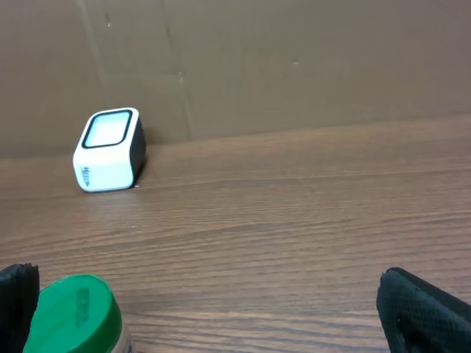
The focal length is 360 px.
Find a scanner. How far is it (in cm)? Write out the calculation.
Position in the image: (108, 150)
Opposite edges: (75, 150), (145, 150)
Span in the image = 145 − 75 = 70 px
Actual span ≈ 10.8 cm
Distance from the camera = focal length × actual span / span in the image = 360 × 10.8 / 70 = 55.5 cm
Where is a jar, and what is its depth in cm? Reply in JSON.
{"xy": [75, 315], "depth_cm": 22.3}
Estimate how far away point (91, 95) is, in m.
0.654
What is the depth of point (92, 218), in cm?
47.7
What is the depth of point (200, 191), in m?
0.489
